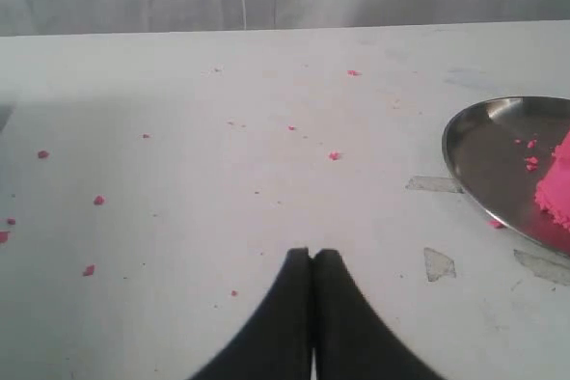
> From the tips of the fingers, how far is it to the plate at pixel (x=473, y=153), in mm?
340
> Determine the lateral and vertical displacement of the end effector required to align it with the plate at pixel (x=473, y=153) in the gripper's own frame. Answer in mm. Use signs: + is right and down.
(146, 75)
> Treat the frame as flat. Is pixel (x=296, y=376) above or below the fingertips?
below
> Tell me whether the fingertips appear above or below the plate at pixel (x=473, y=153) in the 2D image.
below
